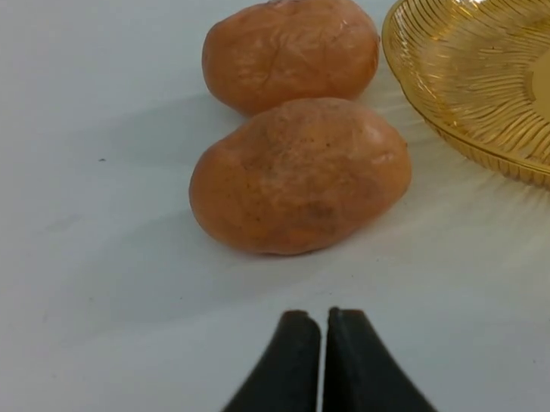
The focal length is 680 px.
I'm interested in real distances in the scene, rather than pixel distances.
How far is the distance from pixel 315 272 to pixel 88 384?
98mm

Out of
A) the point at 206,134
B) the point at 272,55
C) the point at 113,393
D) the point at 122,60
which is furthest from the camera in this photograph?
the point at 122,60

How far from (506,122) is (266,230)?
14.2 cm

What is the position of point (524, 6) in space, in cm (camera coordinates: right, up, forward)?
(14.6, 11.7, 39.3)

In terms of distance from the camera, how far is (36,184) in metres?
0.355

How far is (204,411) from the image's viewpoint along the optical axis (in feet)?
0.812

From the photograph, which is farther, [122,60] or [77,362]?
[122,60]

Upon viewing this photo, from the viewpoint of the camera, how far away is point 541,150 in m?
0.314

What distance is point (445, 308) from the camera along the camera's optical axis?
0.265m

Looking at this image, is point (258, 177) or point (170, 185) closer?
point (258, 177)

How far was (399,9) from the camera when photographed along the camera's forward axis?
350 mm

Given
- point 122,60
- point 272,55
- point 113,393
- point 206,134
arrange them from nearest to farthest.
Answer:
point 113,393 < point 272,55 < point 206,134 < point 122,60

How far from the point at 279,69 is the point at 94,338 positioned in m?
0.150

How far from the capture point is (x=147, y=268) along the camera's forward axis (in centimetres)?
30.2

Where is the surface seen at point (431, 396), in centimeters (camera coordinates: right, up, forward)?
(5.5, -6.7, 23.9)

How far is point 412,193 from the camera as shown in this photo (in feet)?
1.030

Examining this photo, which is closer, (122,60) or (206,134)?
(206,134)

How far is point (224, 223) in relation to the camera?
0.901 ft

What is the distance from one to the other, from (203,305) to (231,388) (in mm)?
42

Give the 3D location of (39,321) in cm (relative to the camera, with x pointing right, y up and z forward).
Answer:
(-9.7, -4.8, 28.9)

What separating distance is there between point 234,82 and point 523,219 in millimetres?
151

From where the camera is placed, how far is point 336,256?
29.2 centimetres

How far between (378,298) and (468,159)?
0.088m
